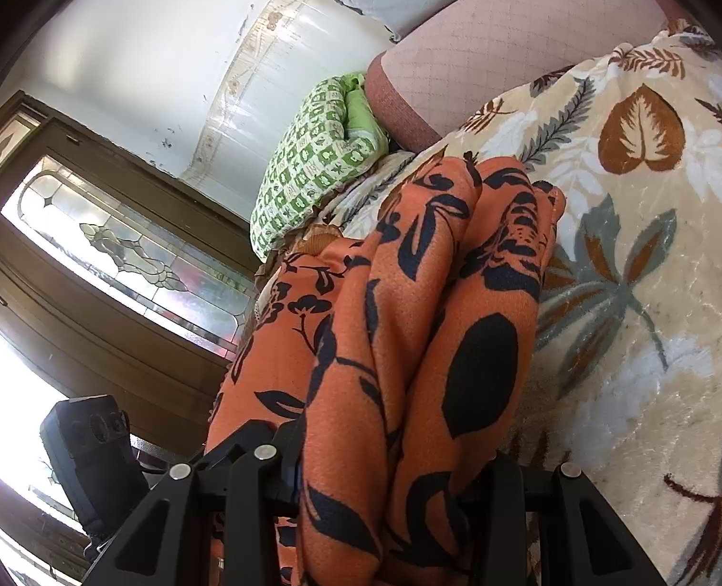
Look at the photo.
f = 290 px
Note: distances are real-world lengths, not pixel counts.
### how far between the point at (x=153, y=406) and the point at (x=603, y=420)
around 116 cm

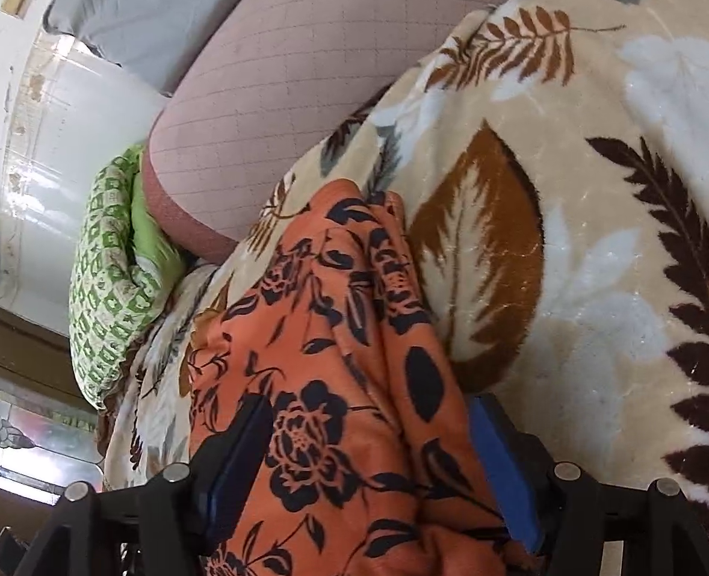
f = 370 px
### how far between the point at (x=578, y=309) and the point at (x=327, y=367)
around 12 cm

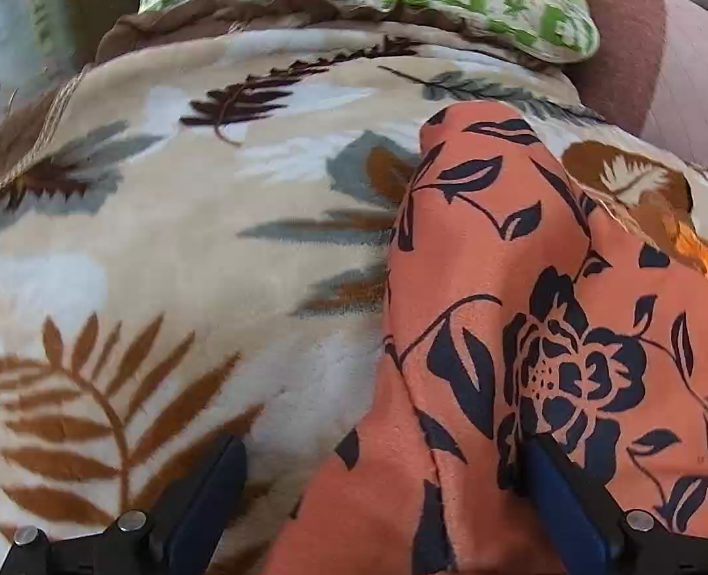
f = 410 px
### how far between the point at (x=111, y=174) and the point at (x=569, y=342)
around 26 cm

